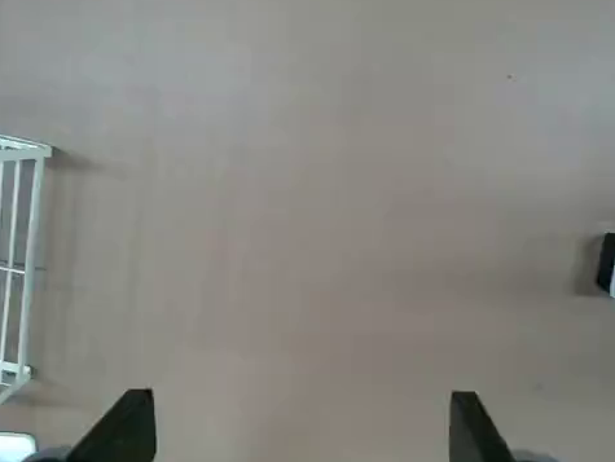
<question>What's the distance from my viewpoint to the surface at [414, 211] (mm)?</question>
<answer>From the lens, the surface at [414, 211] is about 607 mm away.</answer>
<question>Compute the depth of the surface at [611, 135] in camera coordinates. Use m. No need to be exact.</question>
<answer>The surface at [611, 135] appears at a camera distance of 0.57 m.</answer>
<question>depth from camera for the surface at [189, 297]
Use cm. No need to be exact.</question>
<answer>The surface at [189, 297] sits 65 cm from the camera.</answer>
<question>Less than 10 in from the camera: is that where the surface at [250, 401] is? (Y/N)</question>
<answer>N</answer>
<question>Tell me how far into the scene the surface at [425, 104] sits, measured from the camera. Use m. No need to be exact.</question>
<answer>The camera sees the surface at [425, 104] at a depth of 0.58 m.</answer>
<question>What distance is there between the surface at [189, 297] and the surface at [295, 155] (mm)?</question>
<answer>The surface at [295, 155] lies at a distance from the surface at [189, 297] of about 225 mm.</answer>
